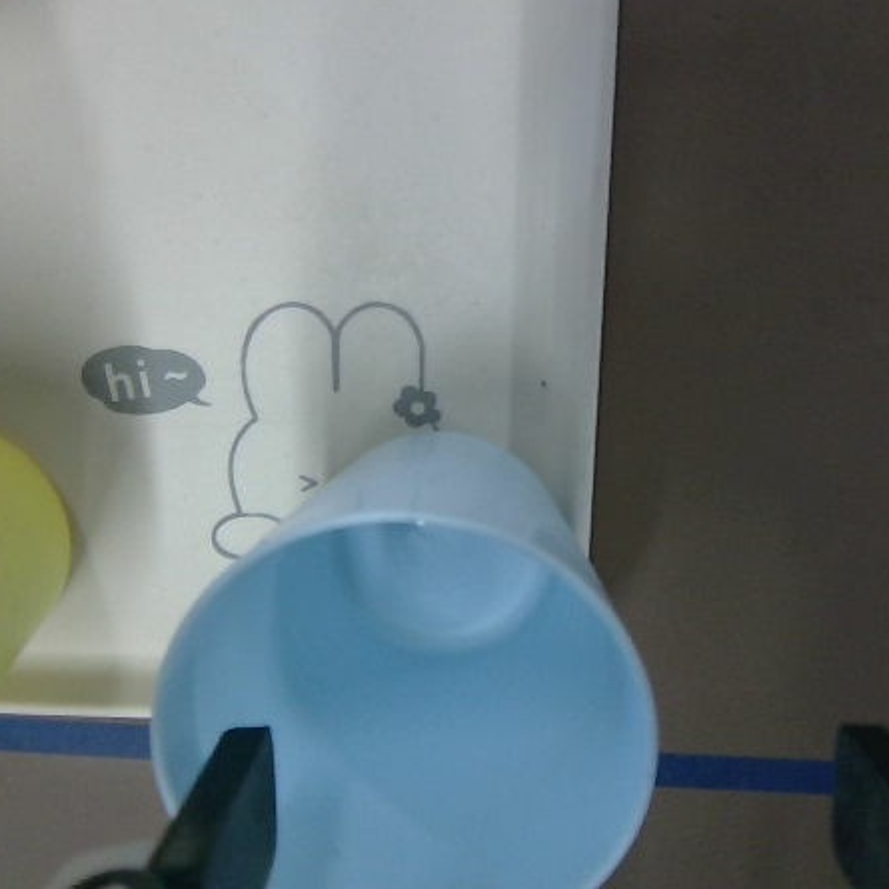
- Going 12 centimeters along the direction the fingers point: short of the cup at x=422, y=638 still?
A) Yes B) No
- B)
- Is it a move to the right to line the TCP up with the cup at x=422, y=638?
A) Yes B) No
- B)
